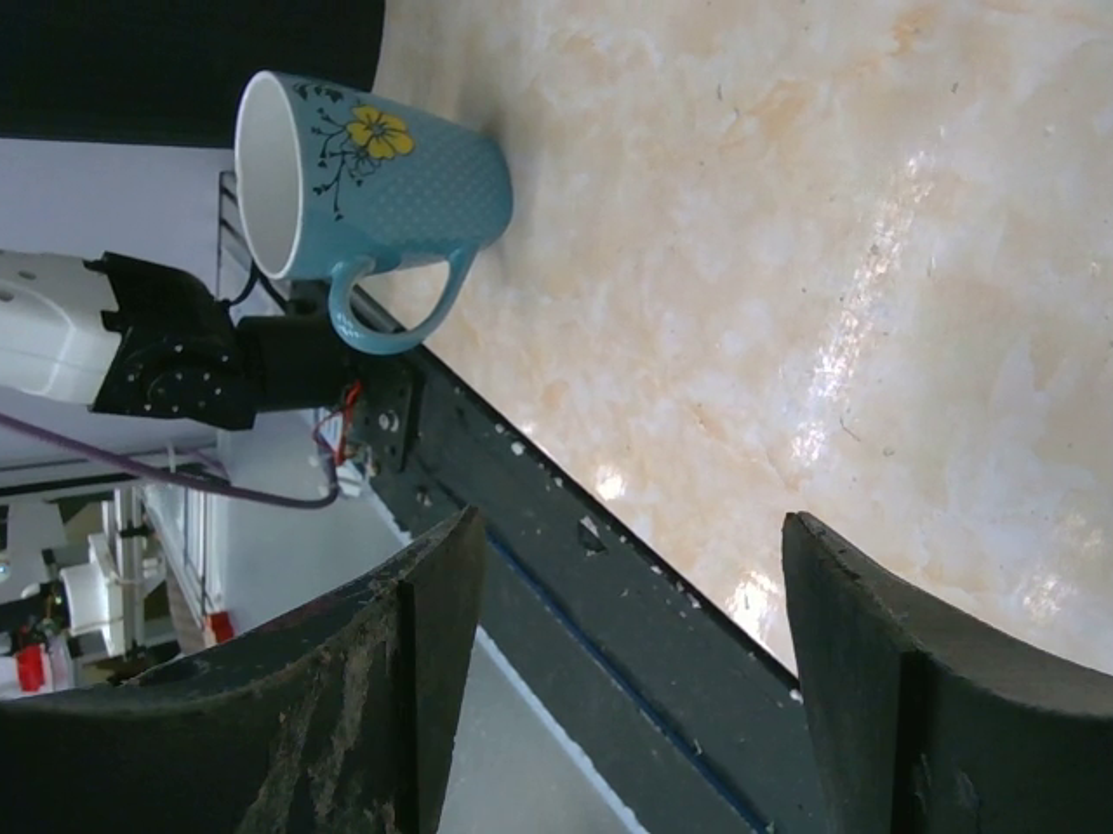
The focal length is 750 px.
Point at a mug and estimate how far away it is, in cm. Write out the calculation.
Position in the image: (373, 183)
Endpoints: (237, 173), (472, 261)
Span in pixels = sqrt((472 - 237)^2 + (261 - 173)^2) = 251 px
Actual span: about 10.9 cm
Distance = focal length * actual span / span in pixels = 750 * 10.9 / 251 = 32.6 cm
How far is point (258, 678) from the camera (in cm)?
7.0
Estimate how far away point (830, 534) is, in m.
0.128
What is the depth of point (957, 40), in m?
0.204
